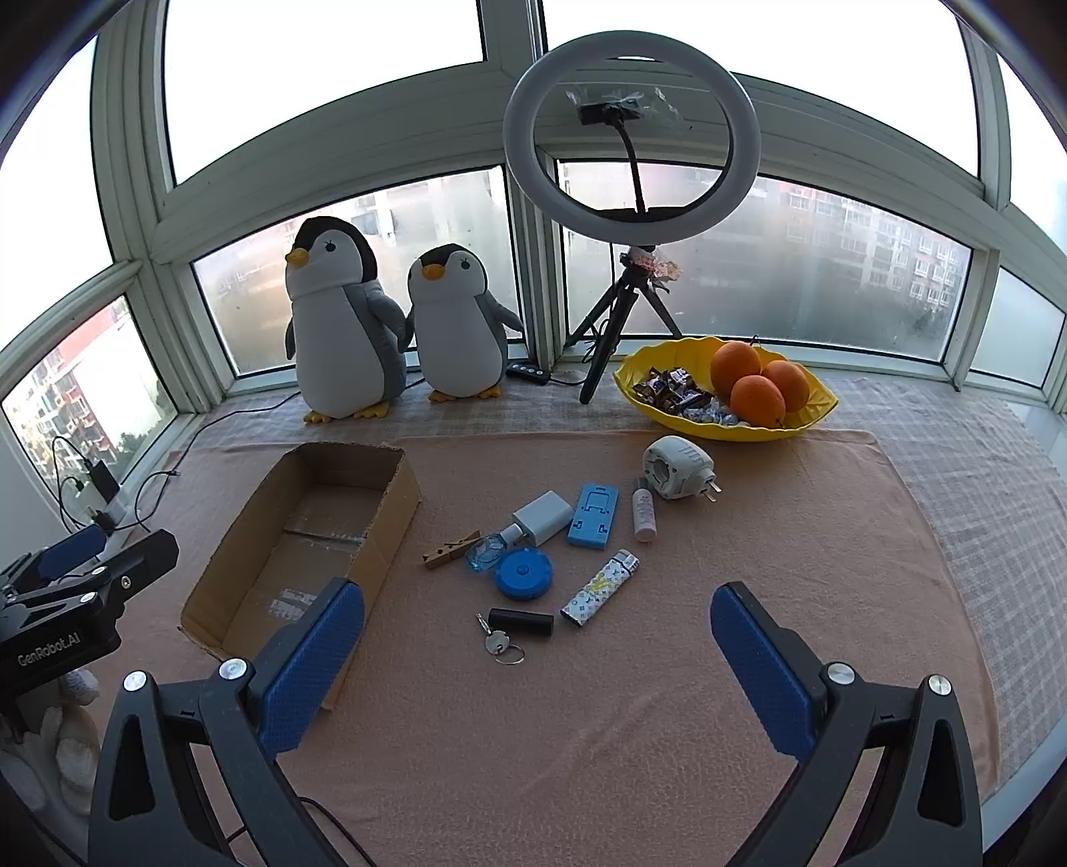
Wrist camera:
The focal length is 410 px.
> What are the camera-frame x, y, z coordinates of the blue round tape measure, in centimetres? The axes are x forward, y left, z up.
(34.2, 0.9, -9.3)
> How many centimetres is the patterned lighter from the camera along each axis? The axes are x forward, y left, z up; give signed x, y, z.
(34.2, -7.6, -8.7)
